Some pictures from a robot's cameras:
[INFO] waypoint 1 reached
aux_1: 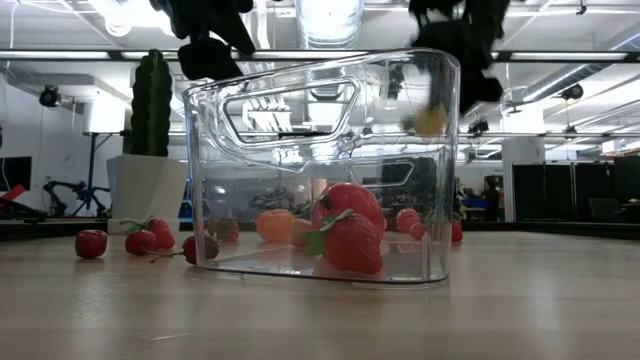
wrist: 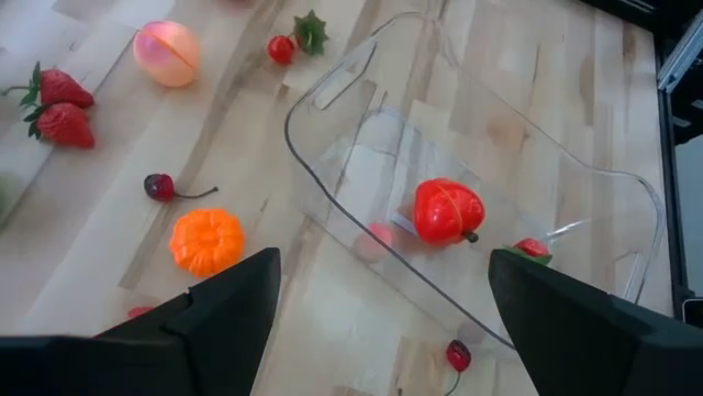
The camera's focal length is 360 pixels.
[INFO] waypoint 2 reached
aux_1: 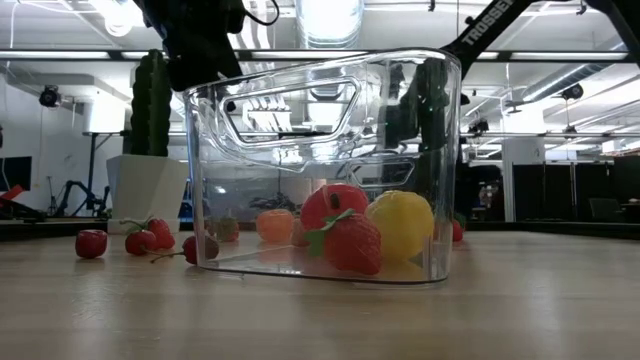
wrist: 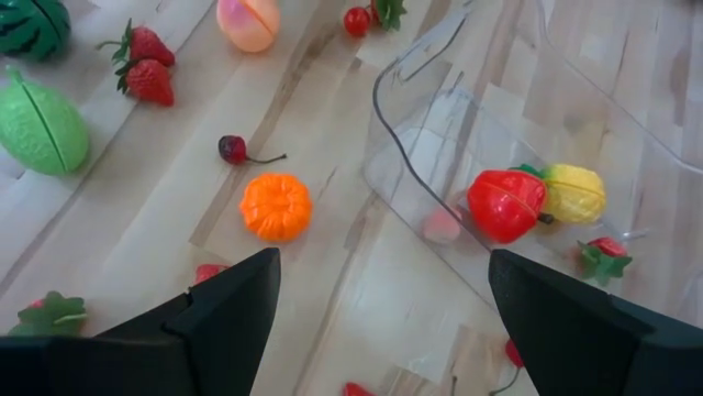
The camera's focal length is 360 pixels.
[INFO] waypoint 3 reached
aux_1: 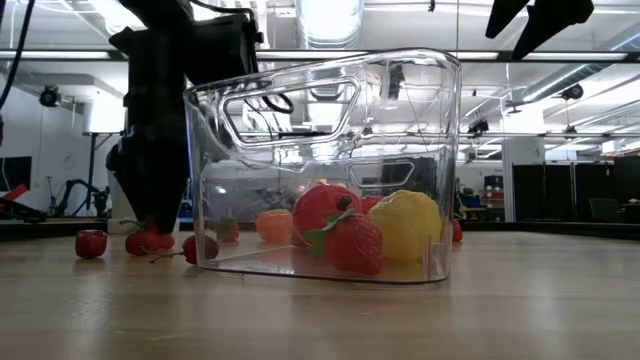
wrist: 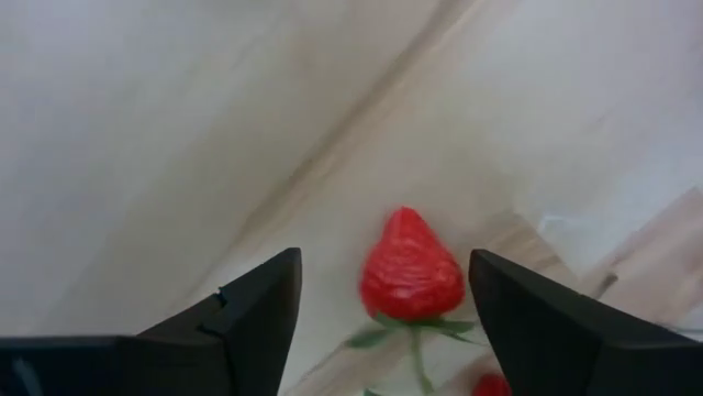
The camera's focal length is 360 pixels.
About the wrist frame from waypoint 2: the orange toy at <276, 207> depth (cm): 25.1
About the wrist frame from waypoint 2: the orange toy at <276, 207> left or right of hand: left
